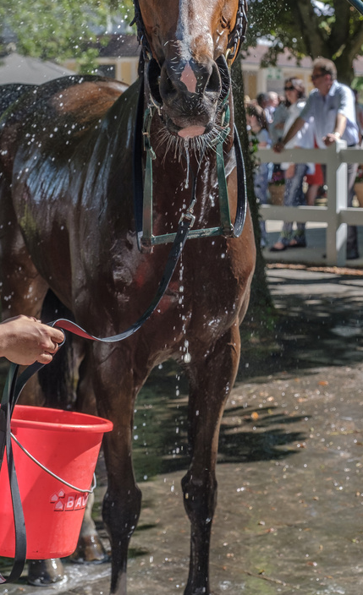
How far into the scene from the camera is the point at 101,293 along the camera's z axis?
12.1 ft

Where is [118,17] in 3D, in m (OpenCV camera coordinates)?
(-1.45, -6.38, 22.62)

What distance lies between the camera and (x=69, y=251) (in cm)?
436

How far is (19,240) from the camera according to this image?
509cm

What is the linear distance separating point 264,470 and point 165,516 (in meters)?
0.86

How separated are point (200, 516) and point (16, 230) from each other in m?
1.91

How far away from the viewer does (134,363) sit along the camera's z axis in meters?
3.70

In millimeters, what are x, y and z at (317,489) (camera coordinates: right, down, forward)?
(747, 1055, 5545)

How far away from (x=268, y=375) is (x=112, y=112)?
4.45 metres

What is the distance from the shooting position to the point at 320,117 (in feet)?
45.5

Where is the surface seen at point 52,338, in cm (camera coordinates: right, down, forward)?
(-29, 9, 227)

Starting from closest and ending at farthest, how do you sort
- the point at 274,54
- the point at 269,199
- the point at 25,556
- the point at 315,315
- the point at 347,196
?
the point at 25,556
the point at 315,315
the point at 347,196
the point at 269,199
the point at 274,54

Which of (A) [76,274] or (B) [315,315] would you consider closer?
(A) [76,274]

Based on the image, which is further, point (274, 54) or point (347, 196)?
point (274, 54)

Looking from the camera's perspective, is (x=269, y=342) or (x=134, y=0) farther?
(x=269, y=342)

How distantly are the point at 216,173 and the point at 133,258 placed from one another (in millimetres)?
423

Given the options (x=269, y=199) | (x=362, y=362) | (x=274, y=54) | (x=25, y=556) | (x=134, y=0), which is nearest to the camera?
(x=25, y=556)

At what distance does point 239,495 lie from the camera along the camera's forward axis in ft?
17.9

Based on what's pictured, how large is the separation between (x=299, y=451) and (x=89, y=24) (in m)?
24.6

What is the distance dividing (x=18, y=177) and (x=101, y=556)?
1876mm

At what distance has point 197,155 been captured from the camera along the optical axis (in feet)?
11.4

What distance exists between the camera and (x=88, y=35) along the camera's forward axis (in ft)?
81.4

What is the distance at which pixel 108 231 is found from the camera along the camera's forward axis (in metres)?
3.66
